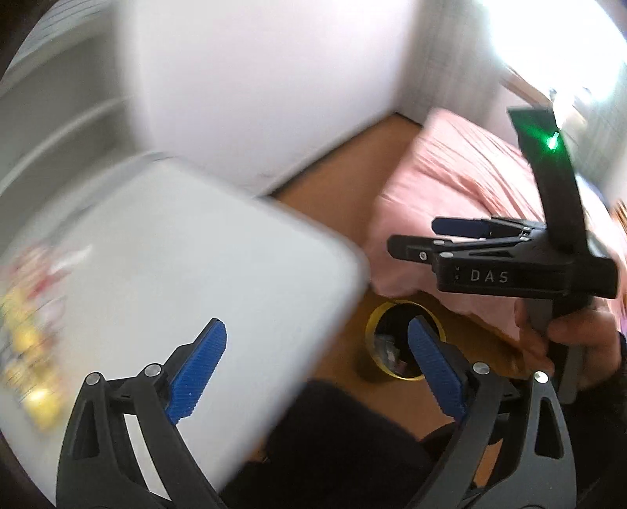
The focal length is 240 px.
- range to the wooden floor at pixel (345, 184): 136.5 cm
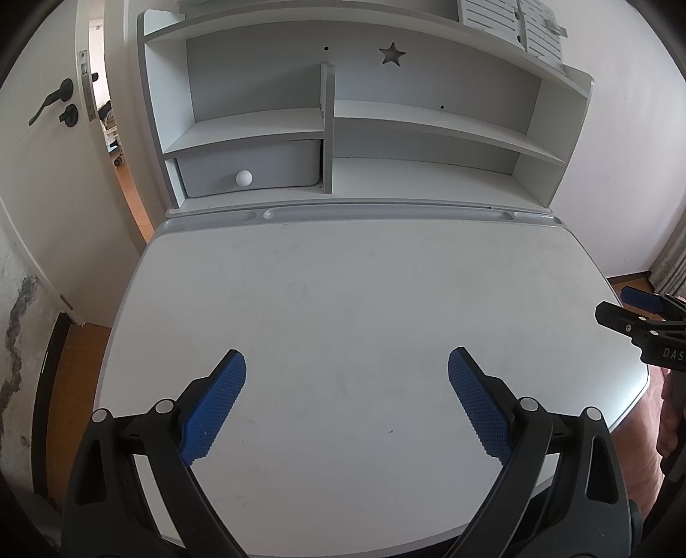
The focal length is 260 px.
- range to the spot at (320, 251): 31.0 cm
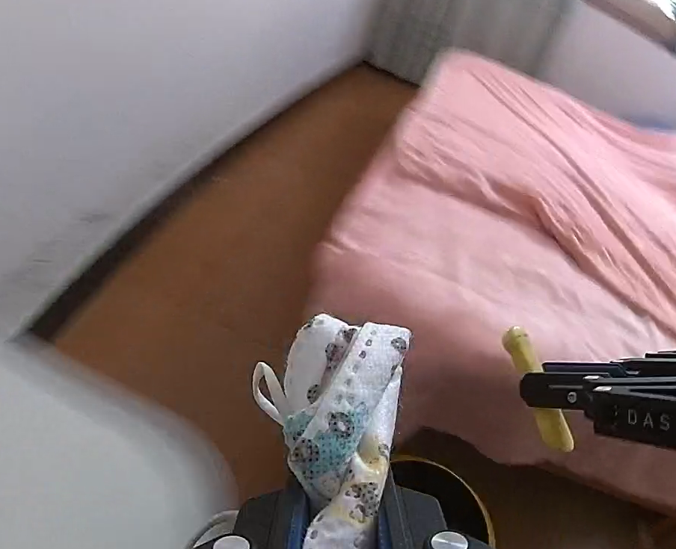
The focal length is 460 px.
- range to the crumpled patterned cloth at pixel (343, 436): 9.3 cm
